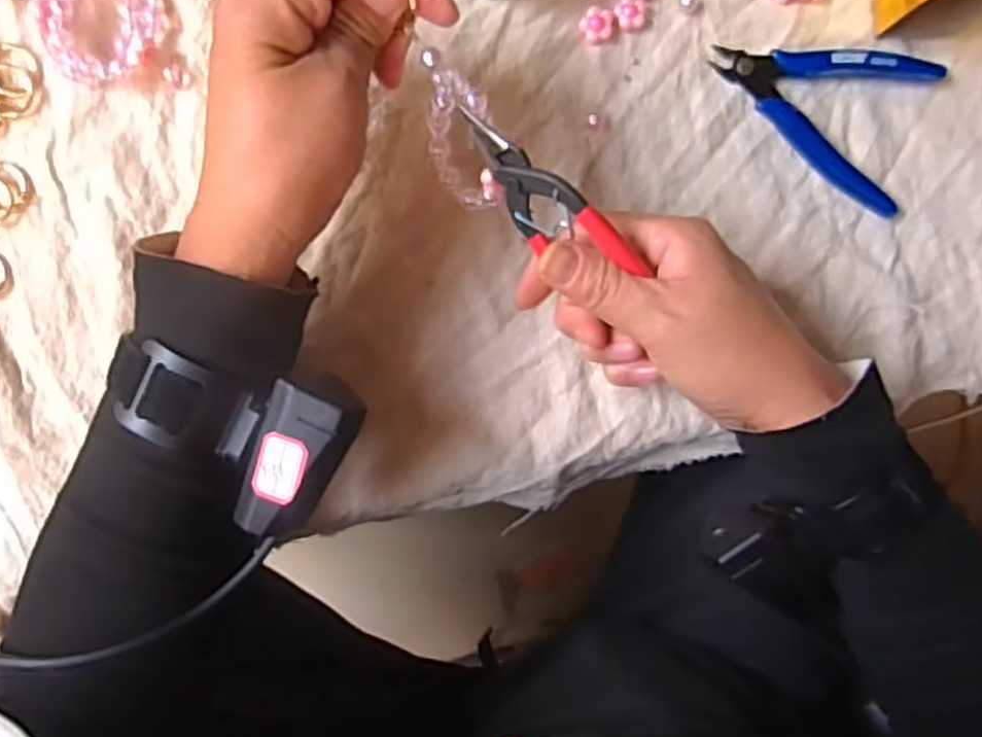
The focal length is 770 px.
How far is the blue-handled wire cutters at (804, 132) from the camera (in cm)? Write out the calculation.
Opposite edges: (714, 70), (948, 70)
Real size ≈ 11.8 cm
Size in the image = 948 − 714 = 234 px
Depth = focal length × real size ÷ size in the image = 770 × 11.8 ÷ 234 = 38.8 cm
